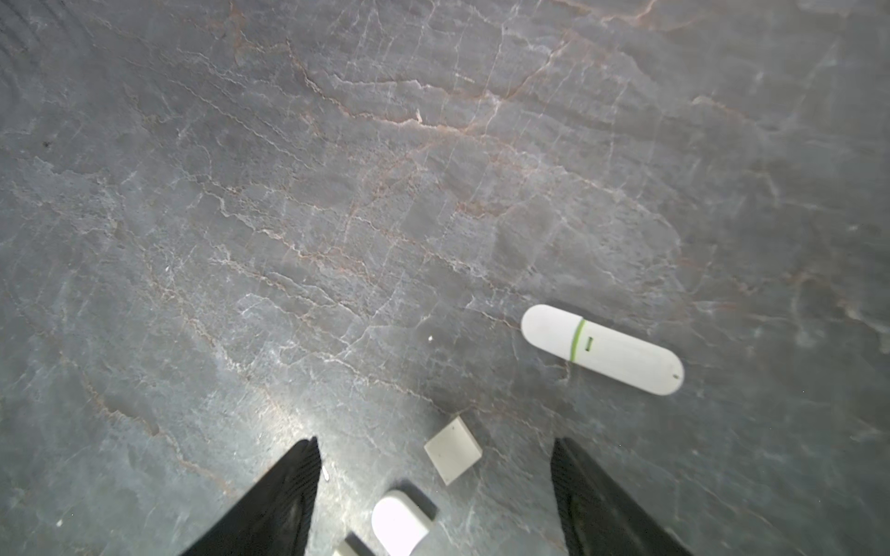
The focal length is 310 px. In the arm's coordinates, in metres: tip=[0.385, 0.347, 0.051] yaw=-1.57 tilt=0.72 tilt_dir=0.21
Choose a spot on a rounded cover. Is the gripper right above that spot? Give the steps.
Rounded cover: at (399, 524)
Where the gripper would land: (451, 431)
Error right in the image: about -0.021 m
Error up in the image: about -0.032 m
Image right, in the arm's axes = (cos(yaw), sin(yaw)) = (cos(-1.57), sin(-1.57)) = (0.001, -1.000)
Image up, in the arm's axes = (-sin(yaw), cos(yaw)) = (1.000, 0.001)
Move = error right * image right + error up * image up = -0.021 * (0.001, -1.000) + (-0.032) * (1.000, 0.001) = (-0.032, 0.021) m
New position = tip + move = (0.385, 0.347) + (-0.032, 0.021) = (0.353, 0.368) m
Length of the move = sqrt((-0.032)^2 + 0.021^2) = 0.038 m
Lined up (within 0.02 m)? 0.038 >= 0.02, so no
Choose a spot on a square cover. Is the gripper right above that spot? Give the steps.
Square cover: at (453, 450)
Where the gripper would land: (451, 431)
Error right in the image: about 0.000 m
Error up in the image: about -0.006 m
Image right, in the arm's axes = (cos(yaw), sin(yaw)) = (cos(-1.57), sin(-1.57)) = (0.001, -1.000)
Image up, in the arm's axes = (-sin(yaw), cos(yaw)) = (1.000, 0.001)
Move = error right * image right + error up * image up = 0.000 * (0.001, -1.000) + (-0.006) * (1.000, 0.001) = (-0.006, 0.000) m
New position = tip + move = (0.385, 0.347) + (-0.006, 0.000) = (0.379, 0.347) m
Length of the move = sqrt((-0.006)^2 + 0.000^2) = 0.006 m
Lined up (within 0.02 m)? 0.006 < 0.02, so yes
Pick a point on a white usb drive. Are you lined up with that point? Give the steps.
White usb drive: at (601, 348)
Where the gripper would land: (451, 431)
Error right in the image: about 0.059 m
Error up in the image: about 0.031 m
Image right, in the arm's axes = (cos(yaw), sin(yaw)) = (cos(-1.57), sin(-1.57)) = (0.001, -1.000)
Image up, in the arm's axes = (-sin(yaw), cos(yaw)) = (1.000, 0.001)
Move = error right * image right + error up * image up = 0.059 * (0.001, -1.000) + 0.031 * (1.000, 0.001) = (0.031, -0.059) m
New position = tip + move = (0.385, 0.347) + (0.031, -0.059) = (0.416, 0.288) m
Length of the move = sqrt(0.031^2 + (-0.059)^2) = 0.067 m
Lined up (within 0.02 m)? 0.067 >= 0.02, so no
